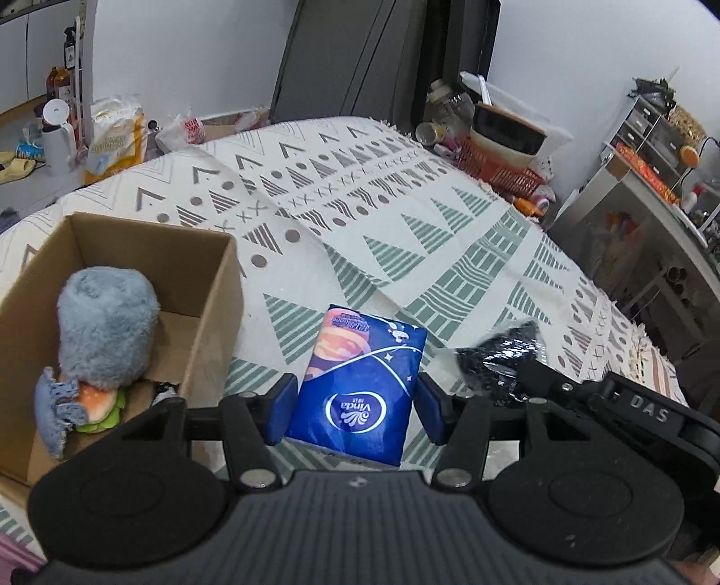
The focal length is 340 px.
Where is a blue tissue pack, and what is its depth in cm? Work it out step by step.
Location: (353, 405)
Endpoints: (306, 371), (411, 397)
Size in the image = √((411 − 306)² + (397 − 371)²) = 108 px
True size ≈ 4.5 cm
Distance from the camera = focal length × true size / size in the image = 340 × 4.5 / 108 = 14.2 cm
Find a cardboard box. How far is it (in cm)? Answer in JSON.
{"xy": [191, 269], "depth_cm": 22.3}
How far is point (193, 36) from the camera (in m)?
0.859
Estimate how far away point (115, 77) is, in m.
0.745
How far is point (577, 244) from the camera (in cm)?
83.5
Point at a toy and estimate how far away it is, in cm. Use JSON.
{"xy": [108, 307], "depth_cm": 16.8}
